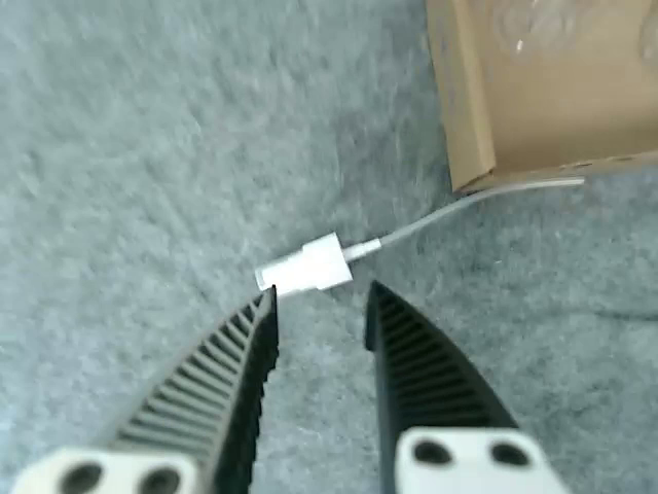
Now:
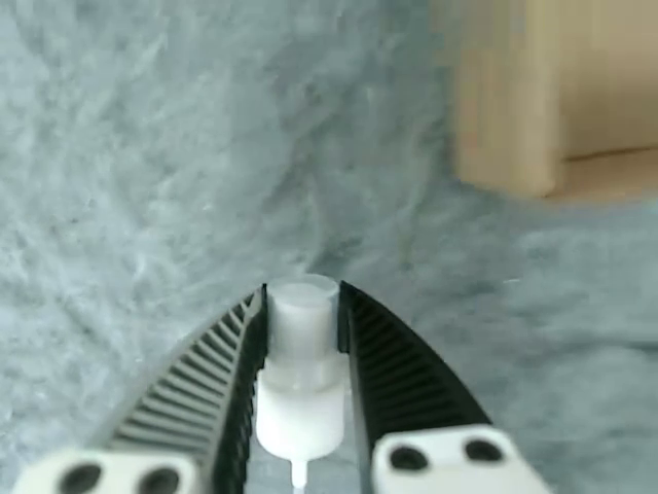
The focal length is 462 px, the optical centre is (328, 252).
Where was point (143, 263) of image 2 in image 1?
[242, 248]
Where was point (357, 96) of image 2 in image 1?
[388, 137]
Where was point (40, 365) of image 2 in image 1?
[161, 323]
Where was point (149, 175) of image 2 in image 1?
[252, 188]
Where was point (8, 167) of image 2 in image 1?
[163, 183]
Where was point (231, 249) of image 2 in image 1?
[303, 238]
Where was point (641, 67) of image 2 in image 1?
[573, 117]
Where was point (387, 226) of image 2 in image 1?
[409, 222]
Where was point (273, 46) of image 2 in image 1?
[336, 109]
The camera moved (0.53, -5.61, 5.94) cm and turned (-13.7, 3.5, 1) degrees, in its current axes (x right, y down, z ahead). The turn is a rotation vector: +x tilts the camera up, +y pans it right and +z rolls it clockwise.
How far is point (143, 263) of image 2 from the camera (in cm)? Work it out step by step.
Same point in image 1: (242, 248)
Lens distortion: small
With the camera's turn undone = (242, 248) rotated by (13.7, -3.5, -1) degrees = (208, 136)
Disparity in y = 136 - 263 = -127 px
Pixels from centre = 136 - 252 = -116 px
Depth = (focal length × move down - pixels from centre × move ahead) / disparity = (462 × (-5.61) - (-116) × 5.94) / (-127) = (-2591.82 - (-689.04)) / (-127) = -1902.78 / (-127) = 15.0 cm
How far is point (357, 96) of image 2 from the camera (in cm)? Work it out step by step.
Same point in image 1: (388, 137)
Lens distortion: small
With the camera's turn undone = (388, 137) rotated by (13.7, -3.5, -1) degrees = (360, 10)
Disparity in y = 10 - 96 = -86 px
Pixels from centre = 10 - 252 = -242 px
Depth = (focal length × move down - pixels from centre × move ahead) / disparity = (462 × (-5.61) - (-242) × 5.94) / (-86) = (-2591.82 - (-1437.48)) / (-86) = -1154.34 / (-86) = 13.4 cm
